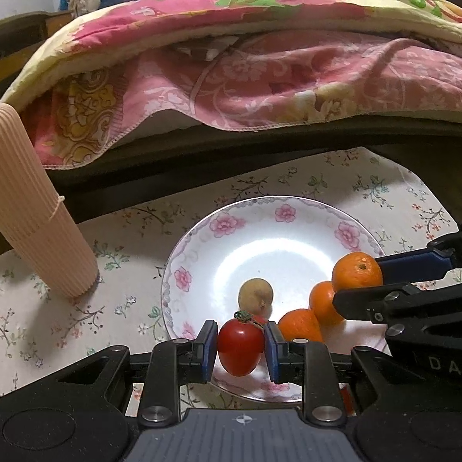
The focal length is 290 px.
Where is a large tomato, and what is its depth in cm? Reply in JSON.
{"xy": [241, 336], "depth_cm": 14.1}
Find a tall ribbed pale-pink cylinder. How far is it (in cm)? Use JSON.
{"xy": [41, 212], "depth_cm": 17.2}
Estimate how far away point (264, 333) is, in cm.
14.3
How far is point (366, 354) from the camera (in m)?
0.09
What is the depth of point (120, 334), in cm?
22.5
